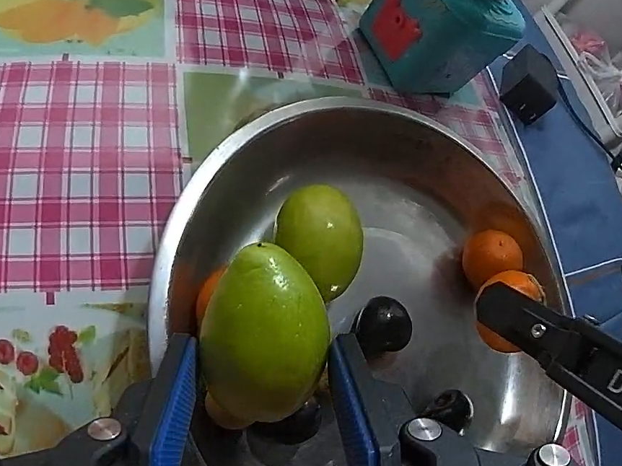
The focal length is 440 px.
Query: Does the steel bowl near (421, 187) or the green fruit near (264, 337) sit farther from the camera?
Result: The steel bowl.
